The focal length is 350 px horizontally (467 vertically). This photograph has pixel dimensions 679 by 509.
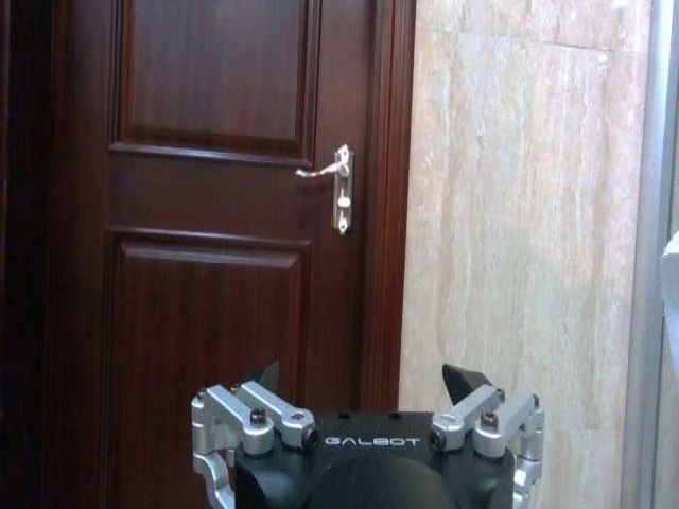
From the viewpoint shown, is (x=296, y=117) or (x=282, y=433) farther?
(x=296, y=117)

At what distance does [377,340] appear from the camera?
2.212 feet

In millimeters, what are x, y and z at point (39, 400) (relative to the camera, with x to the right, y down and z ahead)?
(-641, 226, 719)

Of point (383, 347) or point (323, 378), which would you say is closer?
point (383, 347)

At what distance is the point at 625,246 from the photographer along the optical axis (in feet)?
2.376

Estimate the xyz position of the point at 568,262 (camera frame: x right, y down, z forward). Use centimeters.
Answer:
(46.2, 0.9, 71.6)

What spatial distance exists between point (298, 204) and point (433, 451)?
2.219 feet

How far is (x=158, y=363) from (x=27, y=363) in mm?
238

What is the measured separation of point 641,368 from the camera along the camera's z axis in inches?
27.56

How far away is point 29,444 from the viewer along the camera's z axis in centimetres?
70.6

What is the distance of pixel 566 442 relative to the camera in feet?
2.355

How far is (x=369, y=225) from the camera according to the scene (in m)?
0.719

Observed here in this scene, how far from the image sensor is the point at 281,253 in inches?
30.52

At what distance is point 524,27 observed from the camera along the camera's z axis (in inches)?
27.77

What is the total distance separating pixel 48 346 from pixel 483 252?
3.032 feet

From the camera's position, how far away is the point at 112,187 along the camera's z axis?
29.30 inches

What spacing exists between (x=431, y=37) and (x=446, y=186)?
225mm

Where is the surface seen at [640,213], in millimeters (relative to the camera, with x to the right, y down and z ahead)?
(615, -68, 721)

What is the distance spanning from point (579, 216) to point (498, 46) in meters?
0.314

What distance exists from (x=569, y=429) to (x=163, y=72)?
103.7 centimetres
